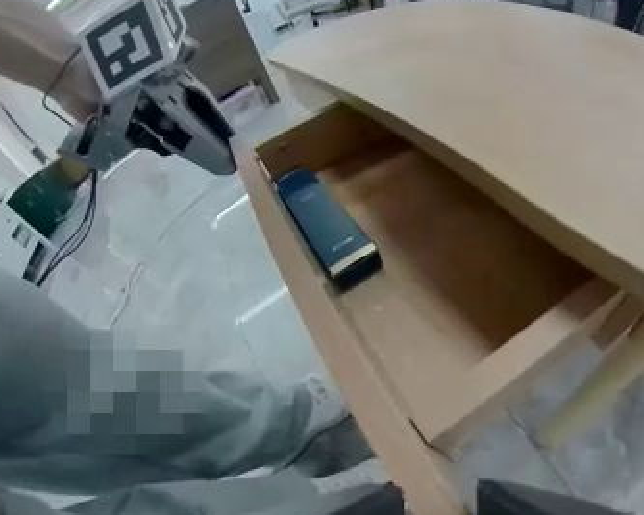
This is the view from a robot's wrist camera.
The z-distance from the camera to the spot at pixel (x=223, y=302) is 877 millimetres.
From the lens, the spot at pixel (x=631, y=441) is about 229 millimetres away.
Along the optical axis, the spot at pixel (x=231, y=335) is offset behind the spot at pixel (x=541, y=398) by 426 millimetres.
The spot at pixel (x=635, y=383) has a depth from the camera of 281 millimetres.
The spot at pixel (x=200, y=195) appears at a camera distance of 1441 millimetres.
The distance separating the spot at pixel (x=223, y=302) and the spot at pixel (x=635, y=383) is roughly 1023 millimetres.
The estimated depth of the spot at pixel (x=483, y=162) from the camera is 130 millimetres.
